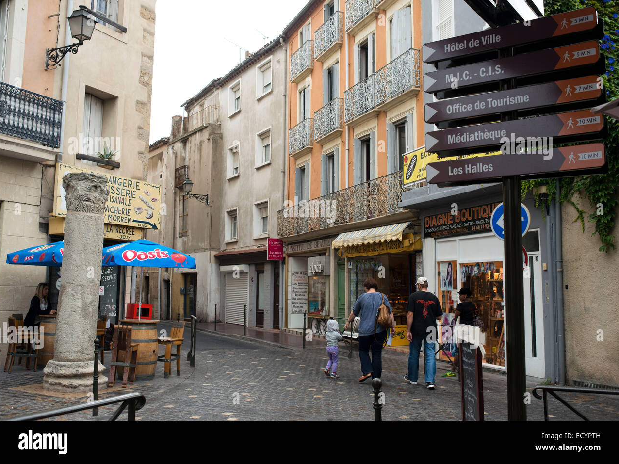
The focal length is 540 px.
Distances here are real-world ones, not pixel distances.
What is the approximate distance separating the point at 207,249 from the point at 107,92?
15.2 metres

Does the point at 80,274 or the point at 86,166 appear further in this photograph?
the point at 86,166

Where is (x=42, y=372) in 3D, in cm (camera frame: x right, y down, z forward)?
(-516, 272, 1045)

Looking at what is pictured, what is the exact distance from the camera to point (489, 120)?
14.2 feet

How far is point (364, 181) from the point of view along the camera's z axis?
62.6 feet

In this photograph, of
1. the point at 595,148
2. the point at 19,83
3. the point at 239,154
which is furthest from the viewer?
the point at 239,154

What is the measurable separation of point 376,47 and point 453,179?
15070mm

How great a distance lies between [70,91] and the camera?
1352cm

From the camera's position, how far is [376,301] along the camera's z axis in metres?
9.80

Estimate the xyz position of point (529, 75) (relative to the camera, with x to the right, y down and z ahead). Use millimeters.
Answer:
(1653, -1175, 4055)

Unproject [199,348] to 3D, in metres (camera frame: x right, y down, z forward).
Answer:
(-3.23, 3.42, 15.80)

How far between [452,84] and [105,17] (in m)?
13.1

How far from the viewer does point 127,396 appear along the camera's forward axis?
3.40 metres

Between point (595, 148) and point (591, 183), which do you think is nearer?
point (595, 148)

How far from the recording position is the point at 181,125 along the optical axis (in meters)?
33.1

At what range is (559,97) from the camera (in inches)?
157

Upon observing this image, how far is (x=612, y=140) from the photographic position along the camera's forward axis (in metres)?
9.39

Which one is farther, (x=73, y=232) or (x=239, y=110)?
(x=239, y=110)

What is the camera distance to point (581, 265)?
10125mm

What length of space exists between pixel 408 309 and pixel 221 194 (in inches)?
807

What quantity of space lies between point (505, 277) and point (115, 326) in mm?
7534

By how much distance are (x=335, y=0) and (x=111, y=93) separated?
1041 cm

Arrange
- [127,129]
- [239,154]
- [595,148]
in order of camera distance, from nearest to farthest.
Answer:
[595,148], [127,129], [239,154]
